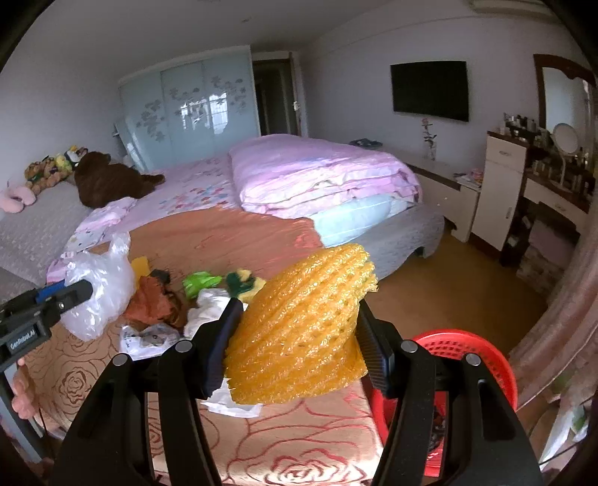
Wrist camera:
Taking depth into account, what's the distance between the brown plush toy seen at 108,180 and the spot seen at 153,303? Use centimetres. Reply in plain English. It's about 164.4 centimetres.
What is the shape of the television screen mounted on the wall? The television screen is rectangular.
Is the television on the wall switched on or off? Switched off
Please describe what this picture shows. The picture shows a bedroom in which a black gripper holds a piece of yellow netted material above a surface with a patterned cover, with a bed, a wardrobe and a dressing table in the background.
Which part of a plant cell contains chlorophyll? Chlorophyll is contained in the chloroplasts.
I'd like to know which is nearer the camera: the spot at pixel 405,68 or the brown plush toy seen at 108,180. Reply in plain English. The brown plush toy seen at 108,180 is closest.
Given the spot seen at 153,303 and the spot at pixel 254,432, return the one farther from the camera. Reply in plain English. The spot seen at 153,303 lies farther out.
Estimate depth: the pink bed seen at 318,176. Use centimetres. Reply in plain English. 89.3 centimetres.
